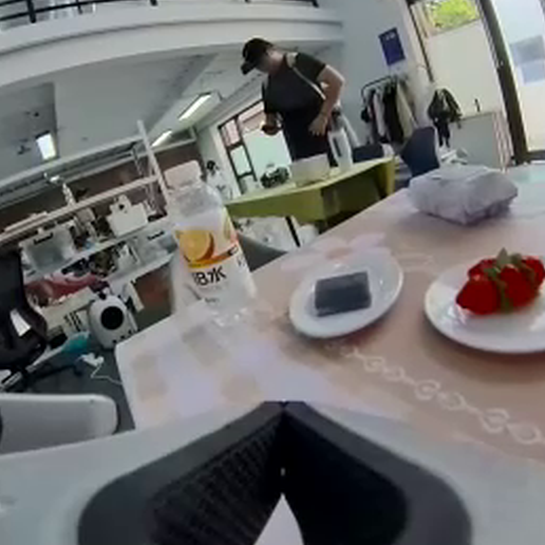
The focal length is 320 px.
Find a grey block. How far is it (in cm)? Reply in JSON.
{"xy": [345, 294], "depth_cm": 31.9}
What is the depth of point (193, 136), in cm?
542.0
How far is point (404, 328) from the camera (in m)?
0.269
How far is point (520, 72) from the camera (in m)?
3.007
